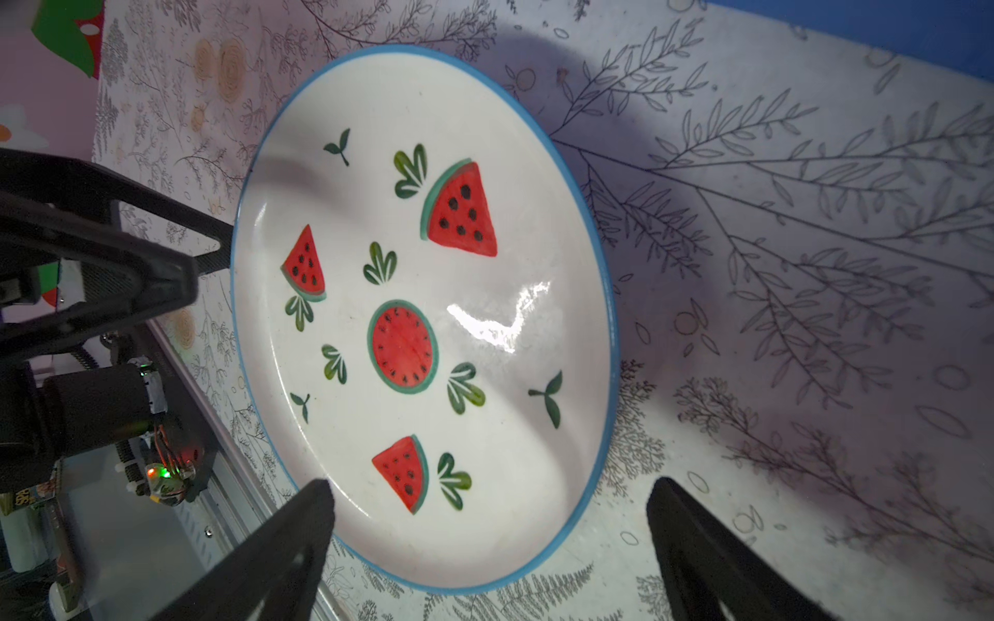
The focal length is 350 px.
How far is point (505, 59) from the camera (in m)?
0.145
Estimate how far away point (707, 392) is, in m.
0.119
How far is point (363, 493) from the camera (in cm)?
17.9
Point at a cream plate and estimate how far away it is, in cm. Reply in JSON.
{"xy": [426, 326], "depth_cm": 14.9}
